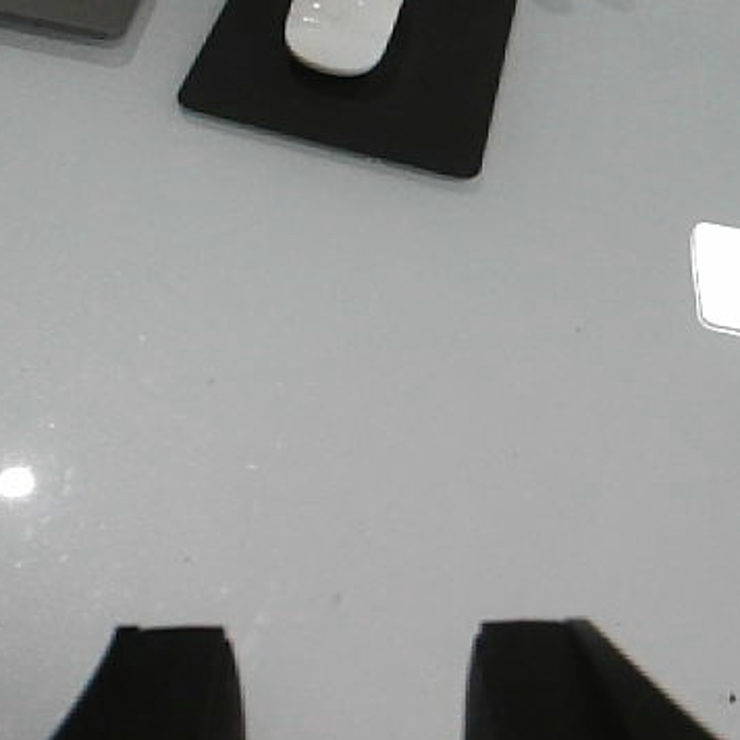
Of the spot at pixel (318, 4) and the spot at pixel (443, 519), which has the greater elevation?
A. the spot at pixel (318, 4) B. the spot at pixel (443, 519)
A.
